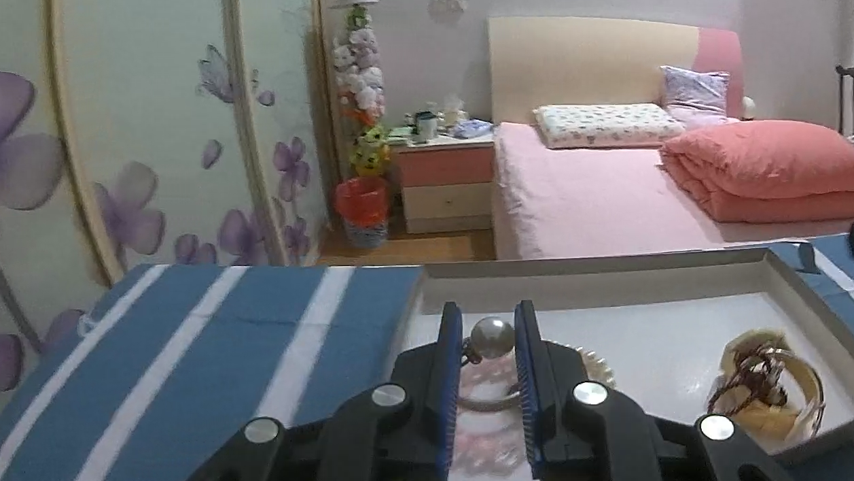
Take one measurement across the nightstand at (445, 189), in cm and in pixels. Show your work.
Physical size ≈ 45.5 cm
Edge pixels: (442, 136), (448, 230)
Size in pixels = √((448 - 442)² + (230 - 136)²) = 94 px
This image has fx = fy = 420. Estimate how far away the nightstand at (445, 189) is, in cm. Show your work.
Depth = focal length × physical size / size in pixels = 420 × 45.5 / 94 = 203.3 cm
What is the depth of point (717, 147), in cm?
112.3
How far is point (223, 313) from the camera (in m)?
0.326
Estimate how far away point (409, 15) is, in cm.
194.3
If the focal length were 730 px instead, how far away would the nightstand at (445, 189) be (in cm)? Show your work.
Depth = focal length × physical size / size in pixels = 730 × 45.5 / 94 = 353.4 cm
